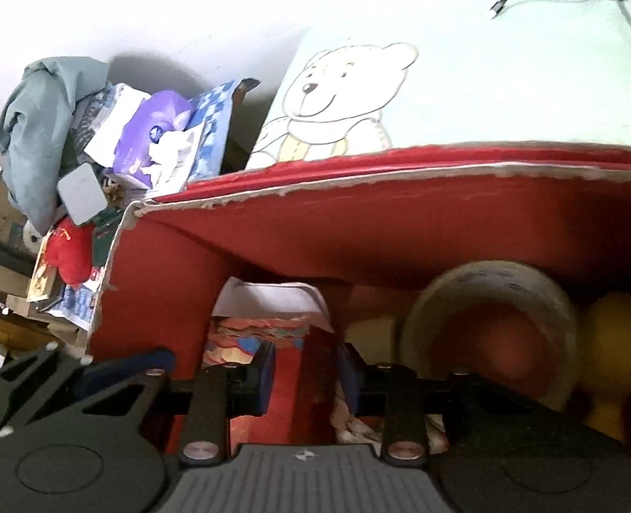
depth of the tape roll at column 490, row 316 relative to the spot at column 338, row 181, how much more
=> It's 7.1 centimetres deeper.
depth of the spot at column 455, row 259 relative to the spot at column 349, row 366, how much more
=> It's 5.0 centimetres deeper.
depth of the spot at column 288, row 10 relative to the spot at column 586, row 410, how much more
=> It's 29.5 centimetres deeper.
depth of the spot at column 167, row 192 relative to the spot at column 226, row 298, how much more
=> It's 20.1 centimetres deeper.
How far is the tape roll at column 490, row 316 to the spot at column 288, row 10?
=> Straight line: 48.3 centimetres.
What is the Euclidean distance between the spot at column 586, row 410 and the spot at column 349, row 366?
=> My estimate is 13.7 centimetres.
